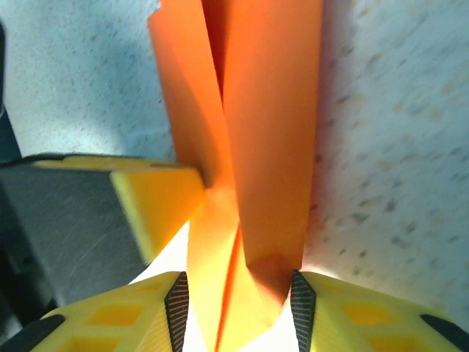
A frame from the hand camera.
How do I get my jaws over to the orange paper near (x=238, y=60)? Need all three directions.
left: 0.001 m / up: 0.066 m / forward: 0.030 m
